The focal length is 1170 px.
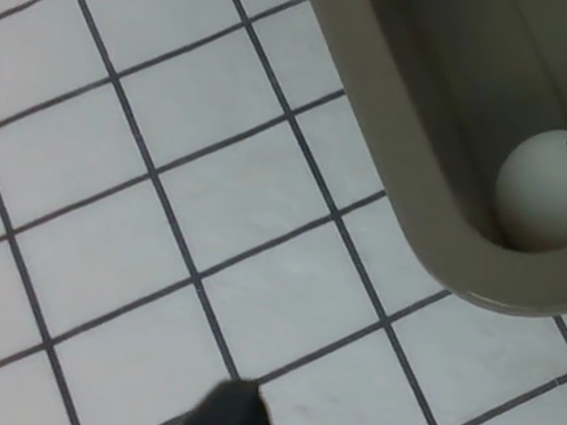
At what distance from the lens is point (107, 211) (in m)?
0.39

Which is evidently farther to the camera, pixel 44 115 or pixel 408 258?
pixel 44 115

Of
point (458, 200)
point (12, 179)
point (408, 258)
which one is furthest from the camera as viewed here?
point (12, 179)

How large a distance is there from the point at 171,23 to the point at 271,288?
103mm

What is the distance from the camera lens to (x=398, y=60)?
1.003 feet

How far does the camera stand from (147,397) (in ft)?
1.20

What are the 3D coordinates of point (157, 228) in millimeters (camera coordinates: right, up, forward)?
(-39, -5, 384)

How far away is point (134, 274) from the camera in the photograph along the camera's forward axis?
380 millimetres

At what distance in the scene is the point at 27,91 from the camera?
1.345ft

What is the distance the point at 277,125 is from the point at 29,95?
0.09 m

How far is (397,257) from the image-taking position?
0.36 m

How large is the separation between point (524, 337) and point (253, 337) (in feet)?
0.27

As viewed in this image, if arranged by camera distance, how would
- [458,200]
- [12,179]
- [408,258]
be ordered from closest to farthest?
[458,200]
[408,258]
[12,179]

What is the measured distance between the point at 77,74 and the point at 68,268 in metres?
0.07

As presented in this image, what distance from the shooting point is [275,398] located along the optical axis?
35.7 cm

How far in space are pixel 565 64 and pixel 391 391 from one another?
12.2cm

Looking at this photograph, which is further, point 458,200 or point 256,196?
point 256,196

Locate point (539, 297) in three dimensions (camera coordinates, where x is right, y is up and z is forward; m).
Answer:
(0.058, -0.020, 0.262)

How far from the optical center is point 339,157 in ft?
1.25

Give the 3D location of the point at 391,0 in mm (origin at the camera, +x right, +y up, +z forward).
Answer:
(33, 66, 360)

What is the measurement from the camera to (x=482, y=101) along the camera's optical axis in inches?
14.89

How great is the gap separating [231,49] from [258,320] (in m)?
0.10
